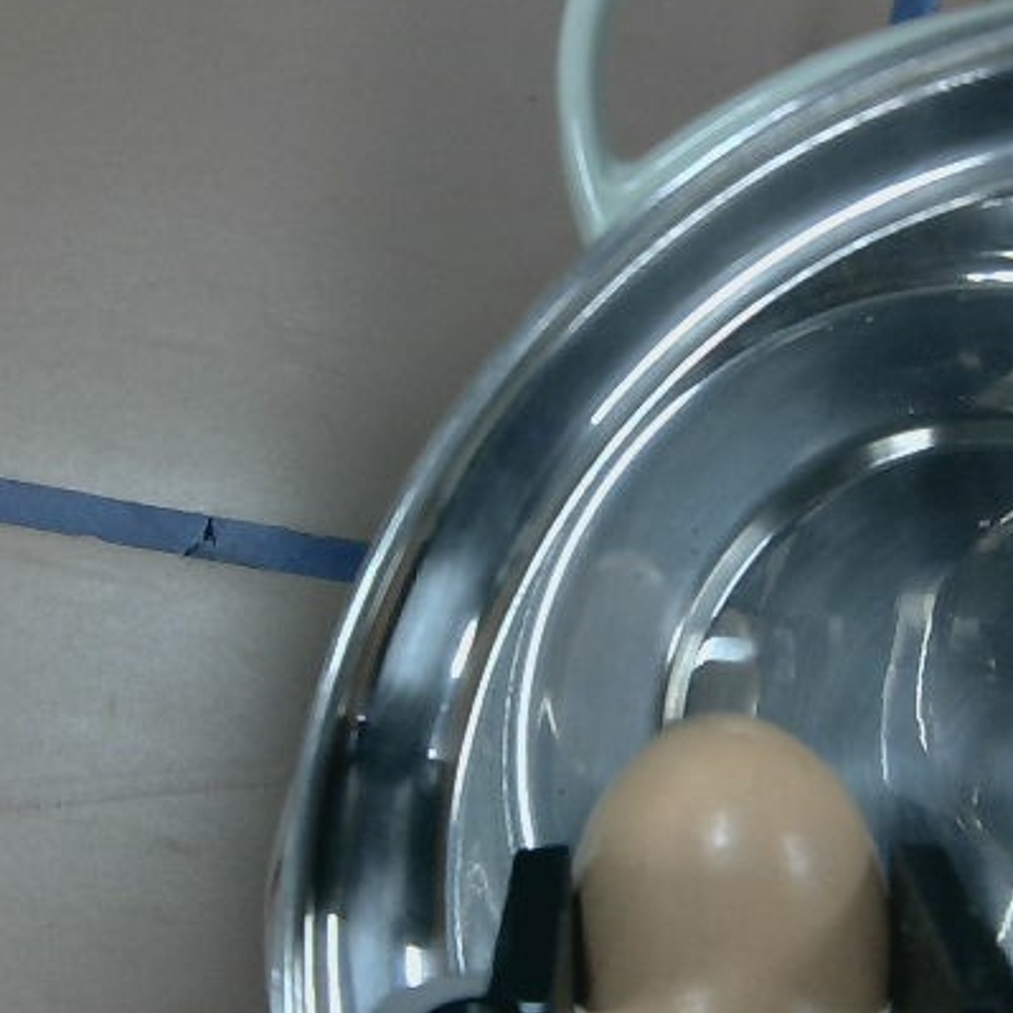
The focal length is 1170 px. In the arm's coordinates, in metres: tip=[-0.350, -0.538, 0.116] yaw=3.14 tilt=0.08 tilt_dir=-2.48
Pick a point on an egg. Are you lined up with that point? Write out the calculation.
Egg: pixel (727, 877)
Spot straight below the gripper: (727, 920)
Gap right in the picture ≈ -0.002 m
Gap up in the picture ≈ 0.012 m
Picture right, in the arm's axes = (cos(yaw), sin(yaw)) = (cos(3.14), sin(3.14)) = (-1.000, 0.002)
Picture up, in the arm's axes = (-sin(yaw), cos(yaw)) = (-0.002, -1.000)
Move = gap right × picture right + gap up × picture up = -0.002 × (-1.000, 0.002) + 0.012 × (-0.002, -1.000) = (0.002, -0.012) m
New position = tip + move = (-0.350, -0.538) + (0.002, -0.012) = (-0.348, -0.550) m
Distance to move = √(0.002² + (-0.012)²) = 0.012 m
Lined up (within 0.02 m)? 0.012 < 0.02, so yes
